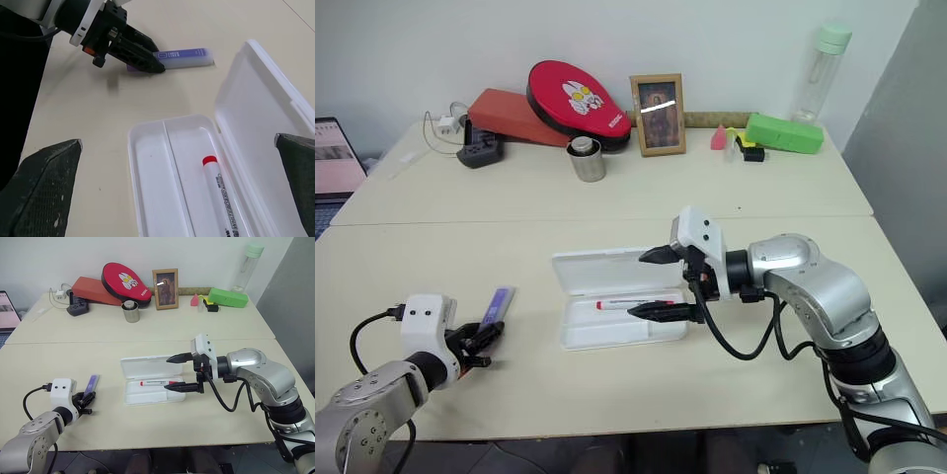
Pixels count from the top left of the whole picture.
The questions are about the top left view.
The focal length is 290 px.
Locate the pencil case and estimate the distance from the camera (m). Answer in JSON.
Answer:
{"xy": [228, 180], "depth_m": 0.245}

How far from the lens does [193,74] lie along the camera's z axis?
14.08 inches

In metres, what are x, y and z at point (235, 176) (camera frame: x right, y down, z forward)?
(0.066, 0.049, 0.242)

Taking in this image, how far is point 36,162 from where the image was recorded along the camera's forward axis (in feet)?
0.245

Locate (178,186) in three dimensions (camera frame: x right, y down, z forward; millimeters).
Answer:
(19, 59, 248)

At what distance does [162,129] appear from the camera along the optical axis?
292 mm

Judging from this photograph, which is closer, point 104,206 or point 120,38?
point 104,206

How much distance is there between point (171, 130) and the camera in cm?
29.1

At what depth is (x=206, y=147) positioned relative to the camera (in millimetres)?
274

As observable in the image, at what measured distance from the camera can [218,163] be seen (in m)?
0.257

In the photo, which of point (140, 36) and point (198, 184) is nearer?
point (198, 184)

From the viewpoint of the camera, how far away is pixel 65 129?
0.307 m

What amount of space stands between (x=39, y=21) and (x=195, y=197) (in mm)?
249

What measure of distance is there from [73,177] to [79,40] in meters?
0.242

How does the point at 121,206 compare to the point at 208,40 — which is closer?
the point at 121,206

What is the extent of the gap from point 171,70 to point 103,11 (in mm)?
113

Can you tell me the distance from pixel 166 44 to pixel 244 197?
252 mm

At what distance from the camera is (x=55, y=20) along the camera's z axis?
31.2 cm
